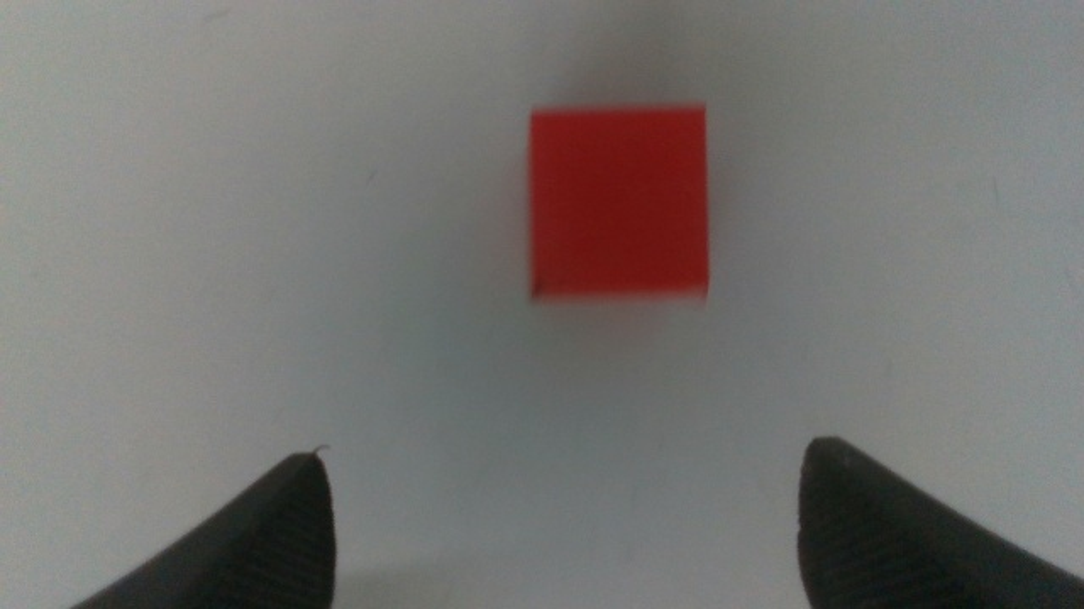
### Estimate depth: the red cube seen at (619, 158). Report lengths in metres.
Roughly 0.212 metres from the viewpoint.

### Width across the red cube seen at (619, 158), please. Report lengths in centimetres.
The red cube seen at (619, 158): about 4.8 centimetres.

